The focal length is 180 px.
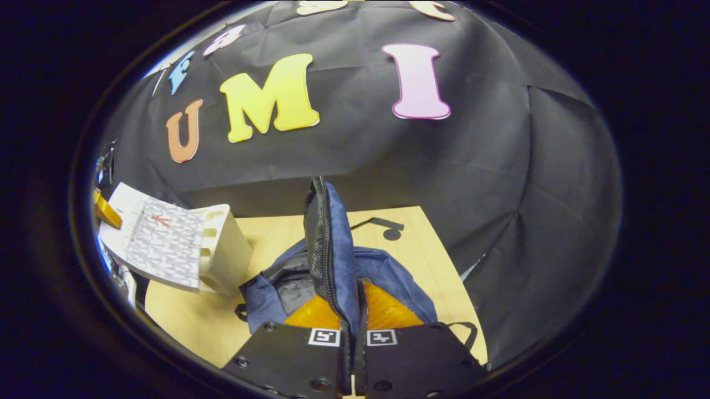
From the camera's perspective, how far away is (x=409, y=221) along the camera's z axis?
61.5cm

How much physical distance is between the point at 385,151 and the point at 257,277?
54.4cm

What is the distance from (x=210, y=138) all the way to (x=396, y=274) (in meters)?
0.83

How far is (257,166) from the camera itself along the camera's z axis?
0.57m

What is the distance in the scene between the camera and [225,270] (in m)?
0.35

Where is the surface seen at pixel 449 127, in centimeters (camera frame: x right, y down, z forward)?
(30.5, -31.6, 44.8)

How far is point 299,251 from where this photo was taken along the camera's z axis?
503 millimetres

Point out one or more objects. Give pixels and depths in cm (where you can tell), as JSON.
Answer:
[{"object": "held book", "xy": [161, 241]}, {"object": "worktop", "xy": [260, 238], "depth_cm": 59.4}, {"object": "schoolbag", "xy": [266, 293], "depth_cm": 35.7}, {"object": "bookshelf", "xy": [224, 249], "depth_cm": 36.8}, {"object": "black strap", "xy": [383, 224], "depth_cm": 61.0}]

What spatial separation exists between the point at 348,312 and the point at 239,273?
0.46 meters

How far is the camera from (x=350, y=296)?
3.80 inches

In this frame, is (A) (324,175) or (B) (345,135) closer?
(B) (345,135)

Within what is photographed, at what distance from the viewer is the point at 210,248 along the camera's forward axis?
340mm

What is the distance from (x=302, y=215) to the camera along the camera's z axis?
2.300 ft

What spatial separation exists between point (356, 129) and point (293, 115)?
20.6 centimetres

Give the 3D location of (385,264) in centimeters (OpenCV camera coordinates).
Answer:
(8.0, 12.4, 40.6)

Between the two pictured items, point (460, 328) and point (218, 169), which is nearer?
point (460, 328)

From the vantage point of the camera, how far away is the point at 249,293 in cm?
35.4

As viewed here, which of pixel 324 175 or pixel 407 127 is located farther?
pixel 324 175
